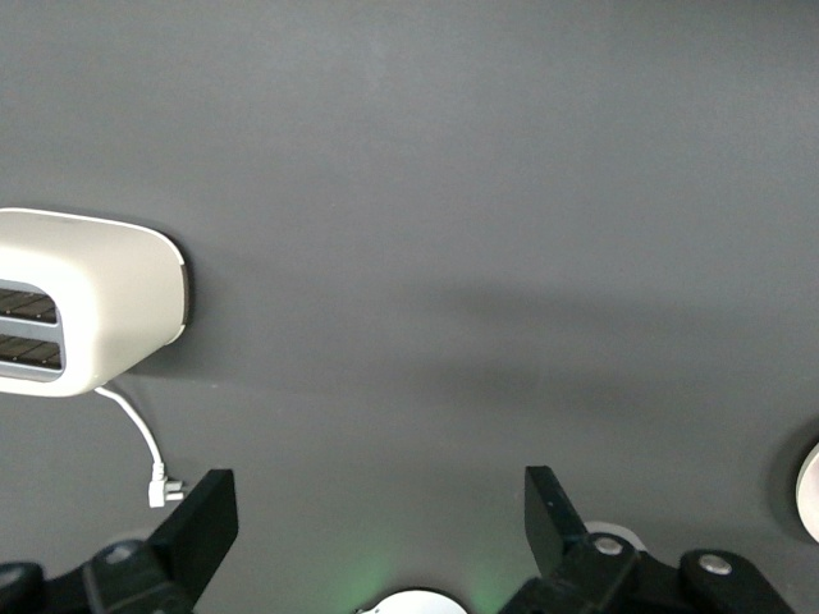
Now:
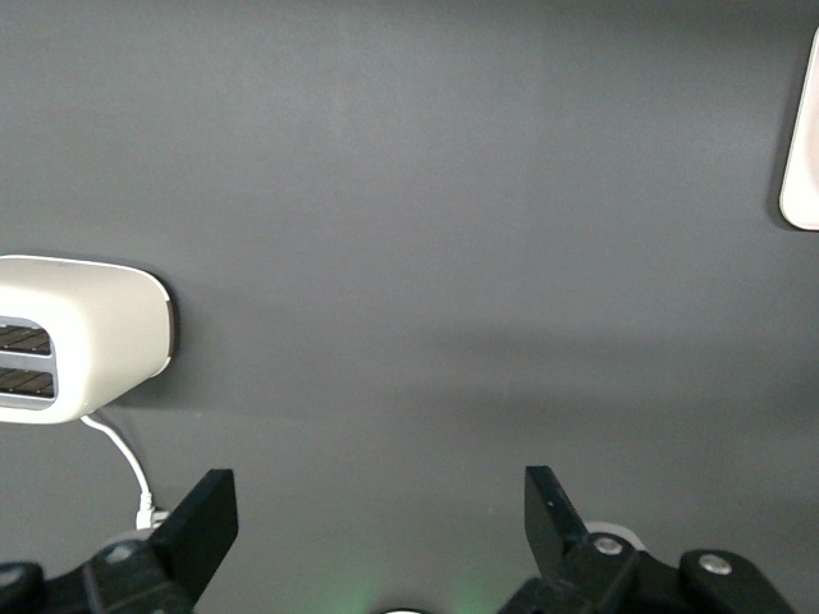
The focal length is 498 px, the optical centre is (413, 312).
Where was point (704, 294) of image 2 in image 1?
[768, 280]
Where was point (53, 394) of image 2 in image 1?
[60, 365]
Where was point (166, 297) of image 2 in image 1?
[181, 260]
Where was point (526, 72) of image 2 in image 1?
[593, 18]
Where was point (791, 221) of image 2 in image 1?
out of view
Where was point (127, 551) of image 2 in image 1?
on the gripper
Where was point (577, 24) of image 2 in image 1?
out of view
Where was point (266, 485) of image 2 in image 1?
[283, 460]
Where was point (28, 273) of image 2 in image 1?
[30, 230]
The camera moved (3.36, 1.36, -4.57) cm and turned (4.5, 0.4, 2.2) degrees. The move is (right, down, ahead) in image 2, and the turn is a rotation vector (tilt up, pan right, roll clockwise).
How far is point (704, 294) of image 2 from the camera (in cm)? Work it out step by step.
Same point in image 1: (768, 280)
Lens distortion: small
Corrected for the turn = (768, 280) rotated by (-4.5, -0.4, -2.2) degrees = (761, 306)
Parallax in x = 761 - 704 = 57 px
Pixels from centre = 761 - 413 = 348 px
Depth = (focal length * move right - pixels from centre * move ahead) / parallax = (498 * 3.36 - 348 * (-4.57)) / 57 = (1673.28 - (-1590.36)) / 57 = 3263.64 / 57 = 57.3 cm
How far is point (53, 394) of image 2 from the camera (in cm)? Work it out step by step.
Same point in image 1: (60, 365)
Lens distortion: small
Corrected for the turn = (60, 365) rotated by (-4.5, -0.4, -2.2) degrees = (53, 419)
Parallax in y = 419 - 394 = 25 px
Pixels from centre = 419 - 312 = 107 px
Depth = (focal length * move down - pixels from centre * move ahead) / parallax = (498 * 1.36 - 107 * (-4.57)) / 25 = (677.28 - (-488.99)) / 25 = 1166.27 / 25 = 46.7 cm
